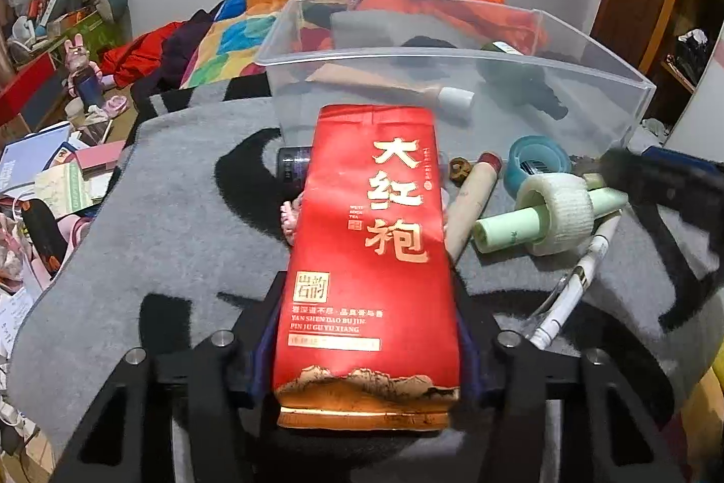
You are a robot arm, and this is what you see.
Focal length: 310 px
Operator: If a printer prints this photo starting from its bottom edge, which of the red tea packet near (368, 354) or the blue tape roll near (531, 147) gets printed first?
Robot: the red tea packet
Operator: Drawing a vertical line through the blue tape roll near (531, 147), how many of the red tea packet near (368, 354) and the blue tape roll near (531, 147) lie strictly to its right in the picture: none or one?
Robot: none
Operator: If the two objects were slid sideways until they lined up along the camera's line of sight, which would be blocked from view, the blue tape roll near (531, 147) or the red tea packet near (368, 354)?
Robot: the blue tape roll
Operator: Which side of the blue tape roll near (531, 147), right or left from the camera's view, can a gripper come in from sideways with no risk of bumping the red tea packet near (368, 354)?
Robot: right
